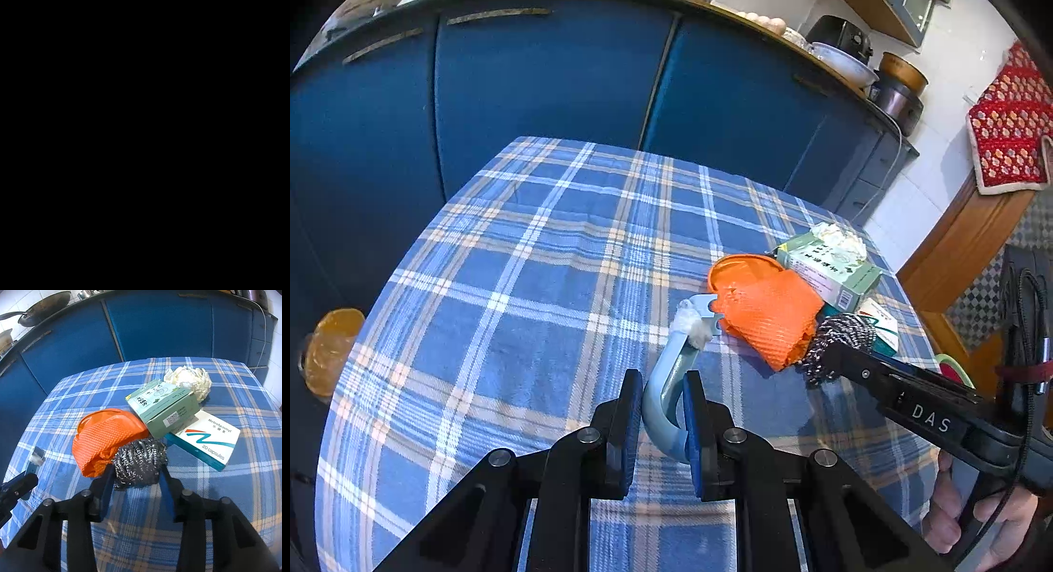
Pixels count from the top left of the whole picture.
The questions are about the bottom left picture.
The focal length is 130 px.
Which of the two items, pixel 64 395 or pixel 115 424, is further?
pixel 64 395

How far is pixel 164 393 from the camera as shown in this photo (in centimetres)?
13.8

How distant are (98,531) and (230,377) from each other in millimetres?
321

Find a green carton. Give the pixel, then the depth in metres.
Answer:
(164,407), 0.117 metres

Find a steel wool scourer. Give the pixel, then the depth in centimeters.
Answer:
(139, 461), 10.7 centimeters

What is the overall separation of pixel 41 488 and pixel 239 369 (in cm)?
45.1

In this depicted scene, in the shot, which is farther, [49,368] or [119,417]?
[49,368]

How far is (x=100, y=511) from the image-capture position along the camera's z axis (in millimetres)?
62

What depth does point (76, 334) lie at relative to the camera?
35.0cm

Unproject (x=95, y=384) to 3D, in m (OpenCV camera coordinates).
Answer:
(-0.104, -0.109, 0.282)

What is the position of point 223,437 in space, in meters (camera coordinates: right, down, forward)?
(0.086, 0.007, 0.120)

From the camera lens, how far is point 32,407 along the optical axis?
1.600 feet

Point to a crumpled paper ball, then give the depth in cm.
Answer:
(189, 378), 14.8 cm

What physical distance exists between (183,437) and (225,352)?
2.471ft

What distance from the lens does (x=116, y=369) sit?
30.4 centimetres

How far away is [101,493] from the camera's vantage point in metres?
0.075

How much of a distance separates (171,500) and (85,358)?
54.5cm

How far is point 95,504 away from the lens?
6.6 cm

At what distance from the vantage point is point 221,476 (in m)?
0.115

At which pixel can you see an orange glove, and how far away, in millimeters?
[105, 437], 142 millimeters

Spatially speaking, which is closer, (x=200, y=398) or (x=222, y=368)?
(x=200, y=398)

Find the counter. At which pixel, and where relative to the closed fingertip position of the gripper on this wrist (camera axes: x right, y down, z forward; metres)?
[69, 340], offset (-0.259, -0.377, 0.230)
